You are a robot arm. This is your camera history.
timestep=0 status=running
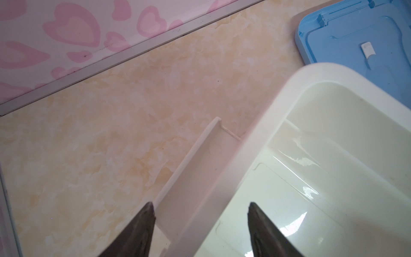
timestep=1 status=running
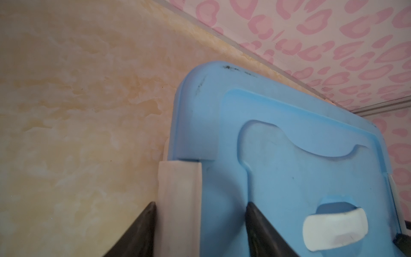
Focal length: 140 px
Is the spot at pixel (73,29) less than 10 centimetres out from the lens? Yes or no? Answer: no
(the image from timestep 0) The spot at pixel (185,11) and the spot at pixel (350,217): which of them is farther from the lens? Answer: the spot at pixel (185,11)
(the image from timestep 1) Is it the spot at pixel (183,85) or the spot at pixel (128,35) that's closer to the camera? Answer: the spot at pixel (183,85)
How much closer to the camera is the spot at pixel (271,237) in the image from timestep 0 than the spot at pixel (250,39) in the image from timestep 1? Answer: 34.0 centimetres
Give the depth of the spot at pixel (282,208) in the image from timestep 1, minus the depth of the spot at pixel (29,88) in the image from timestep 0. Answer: -17.5 centimetres
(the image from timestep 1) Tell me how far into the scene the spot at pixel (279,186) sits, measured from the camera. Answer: approx. 11.5 centimetres
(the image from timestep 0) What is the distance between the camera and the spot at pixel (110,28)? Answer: approx. 25.4 centimetres
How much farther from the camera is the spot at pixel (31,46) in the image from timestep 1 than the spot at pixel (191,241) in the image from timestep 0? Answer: 12.6 centimetres
